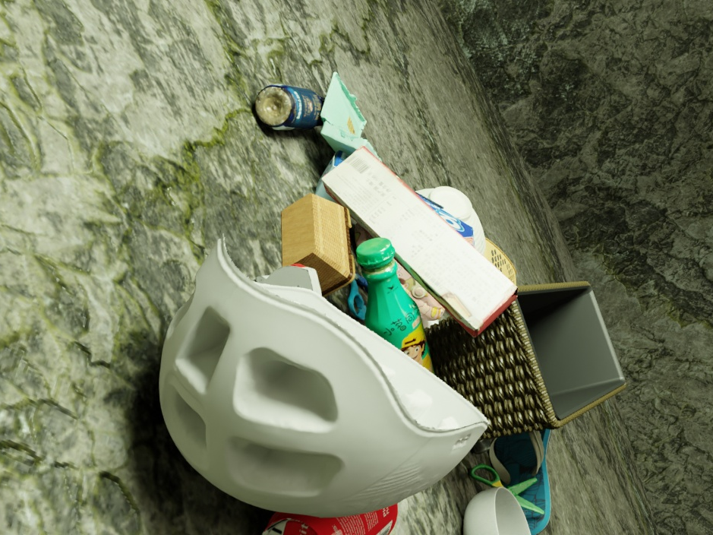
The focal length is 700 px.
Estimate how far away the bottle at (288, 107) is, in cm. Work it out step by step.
Edge pixels: (254, 107), (322, 107)
Physical span ≈ 9.0 cm
Span in the image = 322 - 254 = 68 px
Depth = focal length * physical span / span in the image = 700 * 9.0 / 68 = 92.6 cm
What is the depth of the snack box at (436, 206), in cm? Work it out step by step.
Edge pixels: (325, 169), (473, 242)
Physical span ≈ 22.7 cm
Span in the image = sqrt((473 - 325)^2 + (242 - 169)^2) = 165 px
Depth = focal length * physical span / span in the image = 700 * 22.7 / 165 = 96.3 cm
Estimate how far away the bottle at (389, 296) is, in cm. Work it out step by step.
Edge pixels: (386, 238), (416, 361)
Physical span ≈ 15.3 cm
Span in the image = sqrt((416 - 386)^2 + (361 - 238)^2) = 127 px
Depth = focal length * physical span / span in the image = 700 * 15.3 / 127 = 84.3 cm
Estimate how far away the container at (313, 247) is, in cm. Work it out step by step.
Edge pixels: (323, 198), (323, 294)
Physical span ≈ 11.1 cm
Span in the image = 294 - 198 = 96 px
Depth = focal length * physical span / span in the image = 700 * 11.1 / 96 = 80.9 cm
